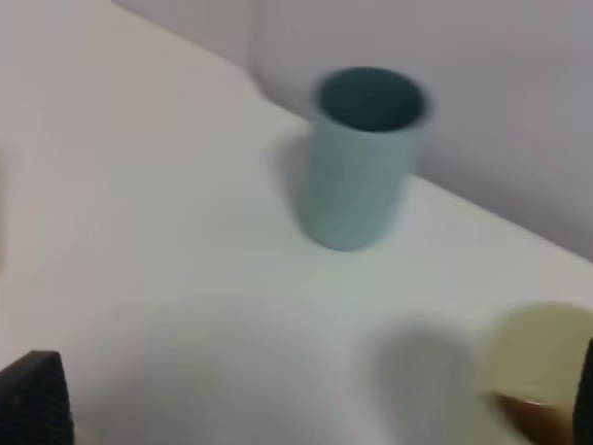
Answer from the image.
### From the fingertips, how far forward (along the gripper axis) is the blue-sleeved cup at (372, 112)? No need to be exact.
Roughly 30 centimeters.

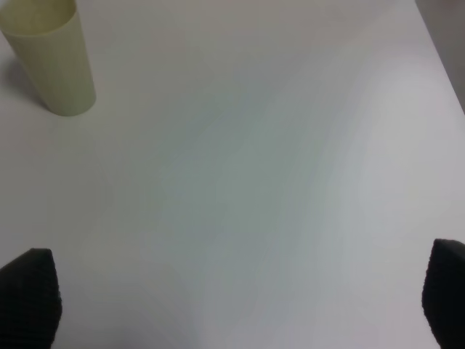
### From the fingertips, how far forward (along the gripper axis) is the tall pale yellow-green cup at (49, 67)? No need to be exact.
Roughly 31 centimeters.

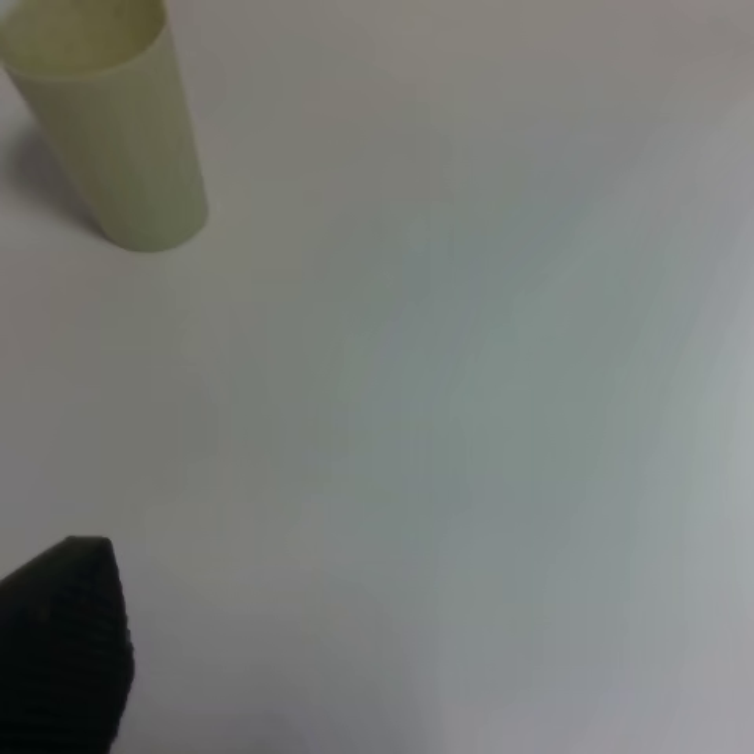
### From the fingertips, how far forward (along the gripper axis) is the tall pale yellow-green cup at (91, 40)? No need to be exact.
Roughly 36 centimeters.

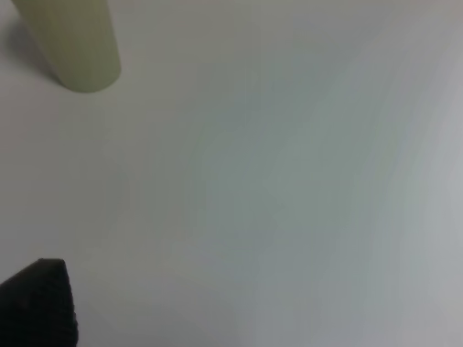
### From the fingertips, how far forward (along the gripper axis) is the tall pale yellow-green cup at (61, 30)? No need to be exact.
Roughly 31 centimeters.

